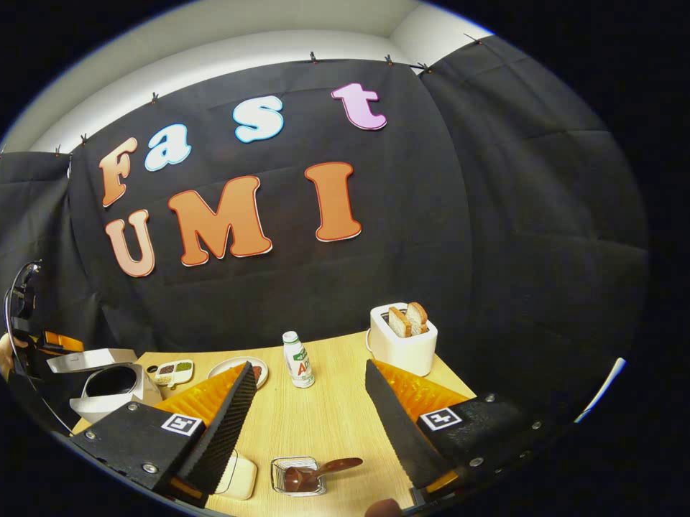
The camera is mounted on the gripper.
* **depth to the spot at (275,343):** 0.795 meters
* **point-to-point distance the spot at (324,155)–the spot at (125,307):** 1.123 meters
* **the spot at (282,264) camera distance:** 0.735 meters
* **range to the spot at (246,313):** 0.748 meters
